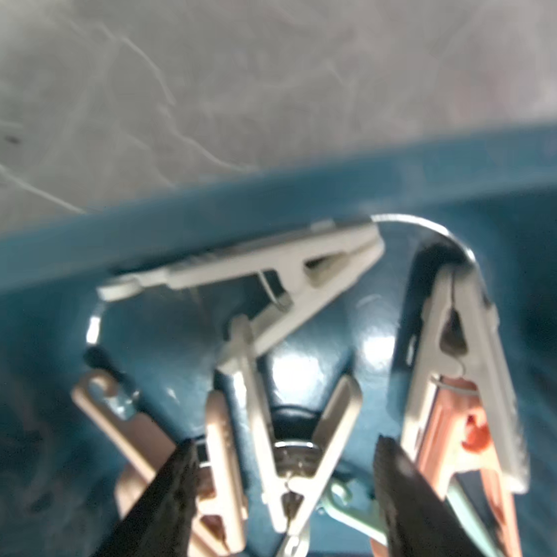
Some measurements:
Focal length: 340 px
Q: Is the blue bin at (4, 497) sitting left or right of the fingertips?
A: Left.
